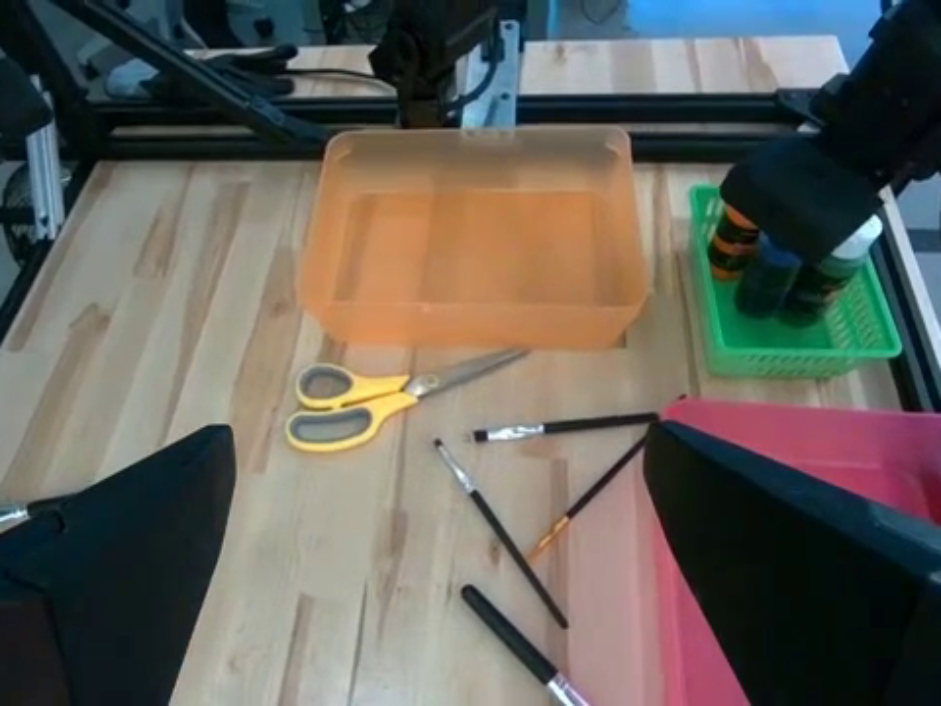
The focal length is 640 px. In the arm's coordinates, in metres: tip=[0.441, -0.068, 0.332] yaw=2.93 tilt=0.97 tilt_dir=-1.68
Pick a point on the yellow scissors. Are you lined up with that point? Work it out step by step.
Yellow scissors: pixel (367, 395)
Where the gripper would land, going straight down: (495, 690)
Error right in the image ≈ -0.081 m
Error up in the image ≈ 0.200 m
Image right, in the arm's axes = (cos(yaw), sin(yaw)) = (cos(2.93), sin(2.93)) = (-0.978, 0.210)
Image up, in the arm's axes = (-sin(yaw), cos(yaw)) = (-0.210, -0.978)
Move = error right × image right + error up × image up = -0.081 × (-0.978, 0.210) + 0.200 × (-0.210, -0.978) = (0.037, -0.213) m
New position = tip + move = (0.441, -0.068) + (0.037, -0.213) = (0.478, -0.281) m
Distance to move = √(0.037² + (-0.213)²) = 0.216 m
Lined up (within 0.02 m)? 0.216 ≥ 0.02, so no
